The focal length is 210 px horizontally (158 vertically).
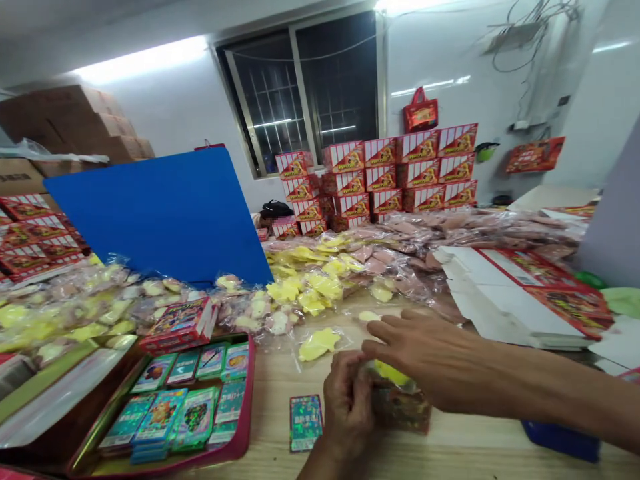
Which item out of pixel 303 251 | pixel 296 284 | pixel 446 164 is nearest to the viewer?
pixel 296 284

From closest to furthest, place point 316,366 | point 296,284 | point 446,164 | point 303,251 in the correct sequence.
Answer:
point 316,366 < point 296,284 < point 303,251 < point 446,164

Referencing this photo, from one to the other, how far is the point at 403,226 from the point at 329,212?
0.703 meters

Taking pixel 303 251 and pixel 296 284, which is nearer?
pixel 296 284

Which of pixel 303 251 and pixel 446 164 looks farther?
pixel 446 164

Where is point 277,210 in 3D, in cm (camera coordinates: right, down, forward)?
(-32.0, -28.5, 150.2)

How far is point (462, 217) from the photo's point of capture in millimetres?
865

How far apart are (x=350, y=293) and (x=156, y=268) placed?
0.733 meters

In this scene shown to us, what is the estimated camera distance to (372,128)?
248.9cm

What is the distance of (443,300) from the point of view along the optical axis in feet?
2.071

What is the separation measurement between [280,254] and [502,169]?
2906mm

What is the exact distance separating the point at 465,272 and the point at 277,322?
21.14 inches

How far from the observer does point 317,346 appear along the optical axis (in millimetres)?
482

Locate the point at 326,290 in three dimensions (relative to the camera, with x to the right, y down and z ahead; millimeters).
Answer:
(14, 192, 602)

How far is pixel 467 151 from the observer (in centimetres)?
107.6

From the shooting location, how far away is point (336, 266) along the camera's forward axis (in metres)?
0.685

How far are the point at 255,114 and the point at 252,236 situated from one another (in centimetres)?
247.1

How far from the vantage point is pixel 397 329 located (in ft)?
0.741

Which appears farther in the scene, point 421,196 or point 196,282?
point 421,196

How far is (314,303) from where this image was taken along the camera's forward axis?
1.998ft

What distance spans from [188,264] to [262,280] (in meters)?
0.290

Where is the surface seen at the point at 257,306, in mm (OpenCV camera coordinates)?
(-191, 263, 605)

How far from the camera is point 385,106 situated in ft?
6.500
